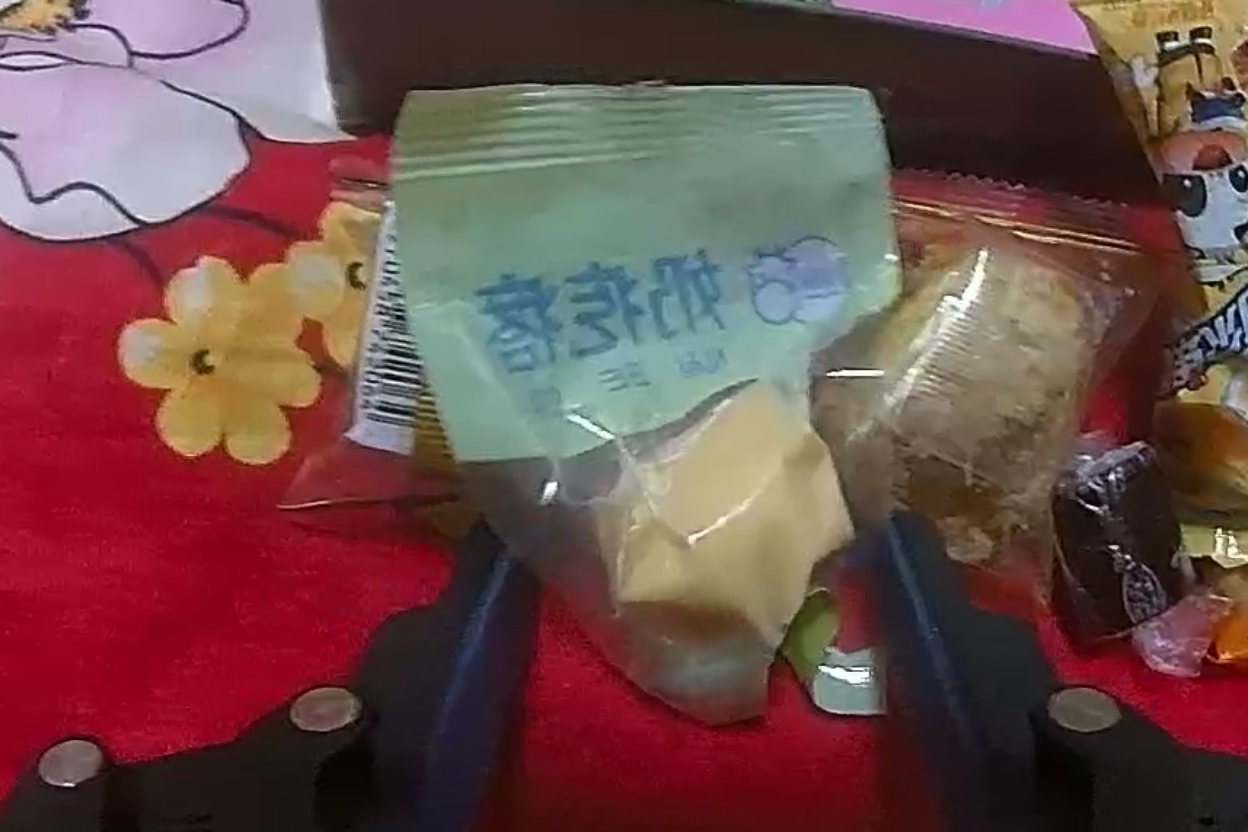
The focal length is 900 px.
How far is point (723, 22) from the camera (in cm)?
13.3
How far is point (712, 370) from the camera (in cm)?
11.1
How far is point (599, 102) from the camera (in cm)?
10.7
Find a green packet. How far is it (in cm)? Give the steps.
Pixel: (615, 258)
Edges: (637, 86), (655, 429)
Size in the image = sqrt((655 - 637)^2 + (429 - 86)^2) = 343 px
True size: about 4.2 cm
Distance from the camera = focal length * true size / size in the image = 900 * 4.2 / 343 = 11.0 cm
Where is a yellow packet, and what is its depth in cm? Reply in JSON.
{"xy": [1245, 416], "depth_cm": 13.7}
